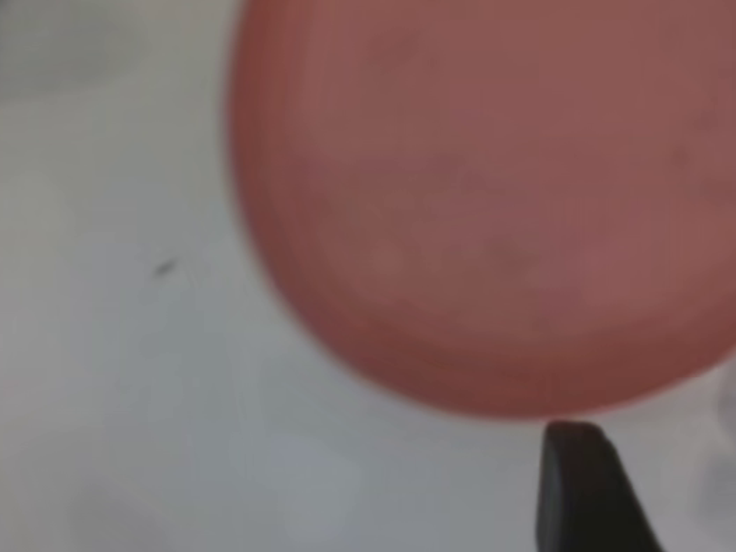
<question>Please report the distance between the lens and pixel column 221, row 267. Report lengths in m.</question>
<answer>Approximately 0.315 metres.</answer>
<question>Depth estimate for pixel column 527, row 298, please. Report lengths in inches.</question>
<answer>Approximately 9.8 inches.</answer>
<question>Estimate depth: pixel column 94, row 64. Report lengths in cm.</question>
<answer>Approximately 35.1 centimetres.</answer>
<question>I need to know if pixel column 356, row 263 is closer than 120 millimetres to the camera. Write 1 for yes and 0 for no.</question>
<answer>0</answer>
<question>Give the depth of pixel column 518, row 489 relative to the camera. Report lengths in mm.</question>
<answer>Approximately 255 millimetres.</answer>
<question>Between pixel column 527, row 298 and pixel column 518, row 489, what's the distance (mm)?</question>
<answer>Approximately 58 millimetres.</answer>
